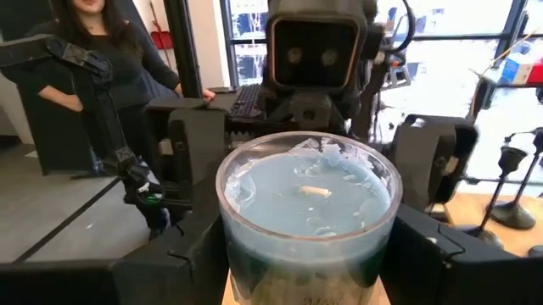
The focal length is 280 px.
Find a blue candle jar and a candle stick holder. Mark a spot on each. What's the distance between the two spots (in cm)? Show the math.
Blue candle jar: pixel (310, 186), depth ≈ 8.2 cm
Candle stick holder: pixel (513, 155), depth ≈ 36.3 cm
Offset across the image ≈ 30.7 cm
Depth offset = 36.3 - 8.2 = 28.1 cm
Total distance = sqrt(offset across the image^2 + depth offset^2) = sqrt(30.7^2 + 28.1^2) = 41.6 cm
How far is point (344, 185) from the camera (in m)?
0.08
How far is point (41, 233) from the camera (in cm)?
189.6
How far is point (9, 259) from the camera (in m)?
1.70
